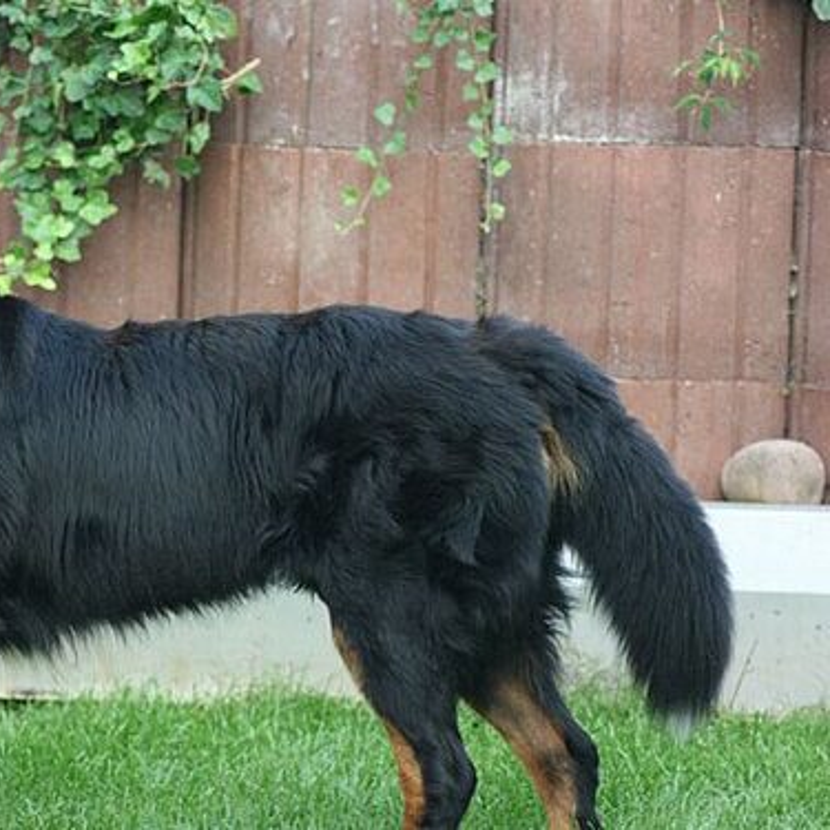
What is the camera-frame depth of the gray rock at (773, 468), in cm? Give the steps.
Edge pixels: (720, 472), (826, 472)
Actual span parallel to the image plane ≈ 33.4 cm
Span in the image = 826 - 720 = 106 px
Focal length ≈ 2170 px
Distance from the camera = focal length × actual span / span in the image = 2170 × 33.4 / 106 = 683.8 cm
